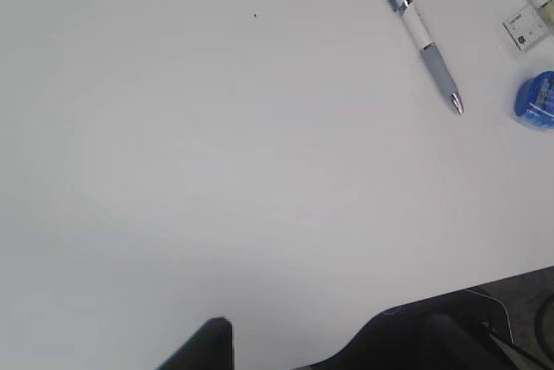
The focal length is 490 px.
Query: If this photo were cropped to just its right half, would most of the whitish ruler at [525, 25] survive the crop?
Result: yes
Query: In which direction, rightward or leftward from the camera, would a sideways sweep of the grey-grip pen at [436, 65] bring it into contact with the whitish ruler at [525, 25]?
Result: rightward
